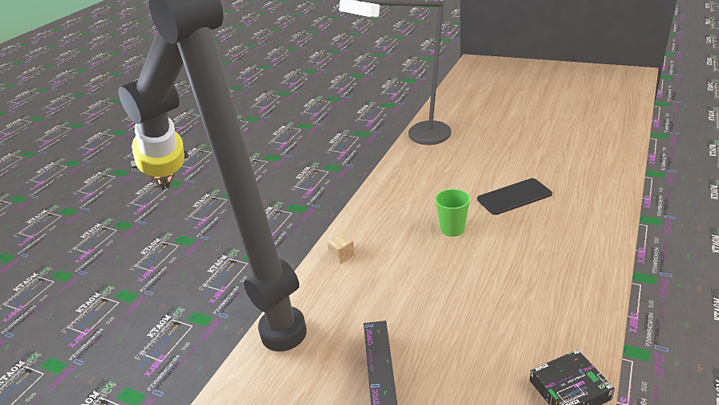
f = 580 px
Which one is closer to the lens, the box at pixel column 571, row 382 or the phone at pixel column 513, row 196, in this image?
box
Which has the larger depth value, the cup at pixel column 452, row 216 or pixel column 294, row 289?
cup at pixel column 452, row 216
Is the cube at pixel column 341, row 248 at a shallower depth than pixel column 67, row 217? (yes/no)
yes
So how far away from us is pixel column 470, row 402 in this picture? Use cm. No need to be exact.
88
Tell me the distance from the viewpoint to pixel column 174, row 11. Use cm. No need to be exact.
69
